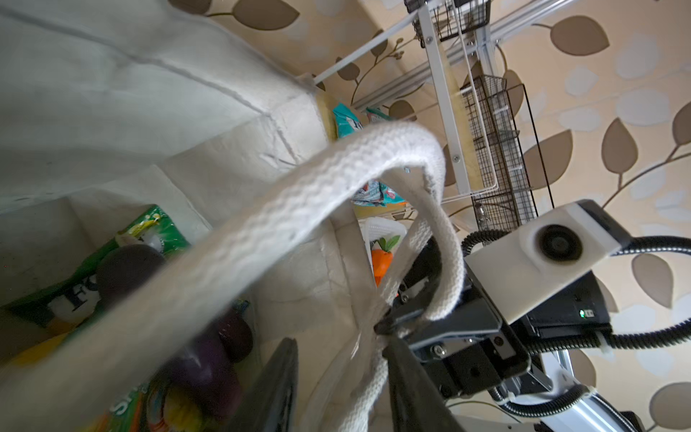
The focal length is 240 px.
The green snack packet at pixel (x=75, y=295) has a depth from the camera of 21cm.
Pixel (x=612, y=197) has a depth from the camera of 53cm.
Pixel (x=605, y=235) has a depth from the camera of 12cm.
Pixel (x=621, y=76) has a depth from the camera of 51cm.
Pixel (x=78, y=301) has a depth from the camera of 21cm.
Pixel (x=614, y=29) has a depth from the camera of 51cm.
